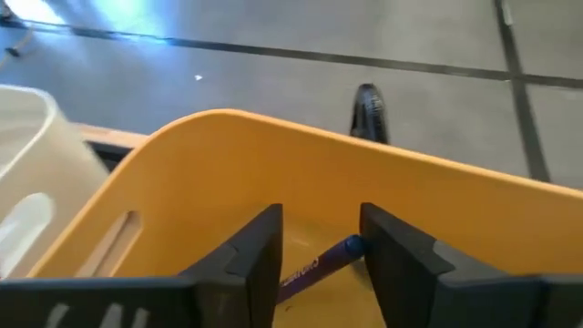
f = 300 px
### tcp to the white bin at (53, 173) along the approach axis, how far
3.3 centimeters.

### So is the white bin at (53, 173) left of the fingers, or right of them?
Left.

